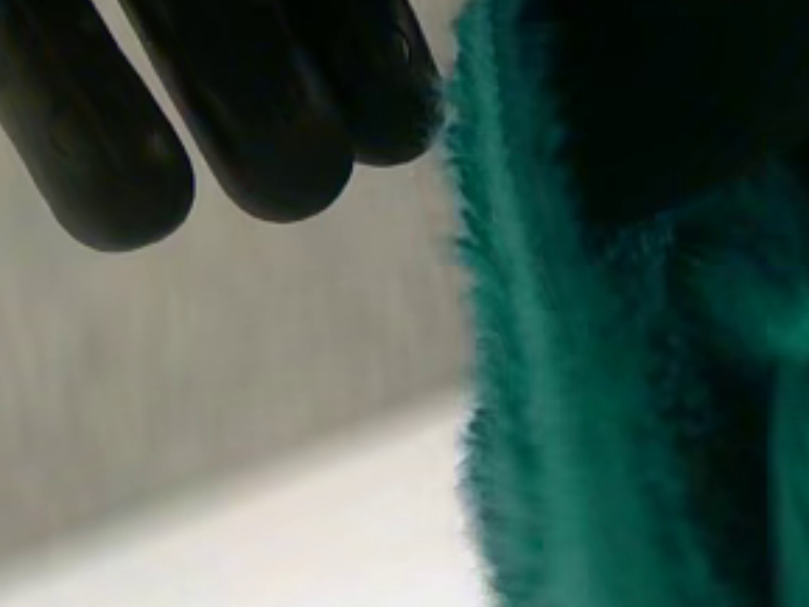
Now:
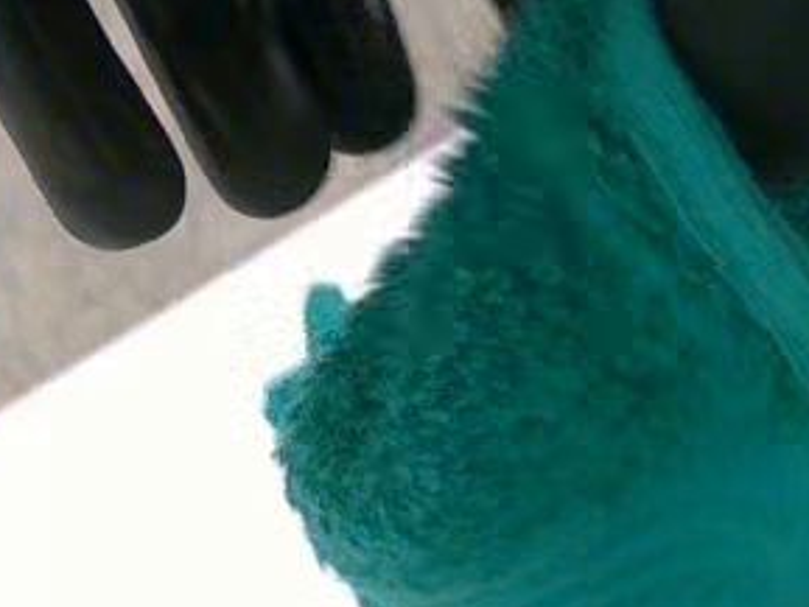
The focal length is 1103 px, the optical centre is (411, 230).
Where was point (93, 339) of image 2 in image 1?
[9, 560]
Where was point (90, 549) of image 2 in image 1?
out of view
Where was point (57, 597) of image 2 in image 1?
out of view
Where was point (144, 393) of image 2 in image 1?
out of view
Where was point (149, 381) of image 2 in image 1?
out of view
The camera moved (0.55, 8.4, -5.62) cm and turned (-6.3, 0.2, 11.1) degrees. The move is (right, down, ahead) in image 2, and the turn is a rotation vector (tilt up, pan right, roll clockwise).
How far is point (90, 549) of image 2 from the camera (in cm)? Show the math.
Match in image 1: out of view, so can't triangulate
Depth ~ 39.8 cm
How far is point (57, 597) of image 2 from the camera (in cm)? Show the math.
Match in image 1: out of view, so can't triangulate
Depth ~ 37.5 cm
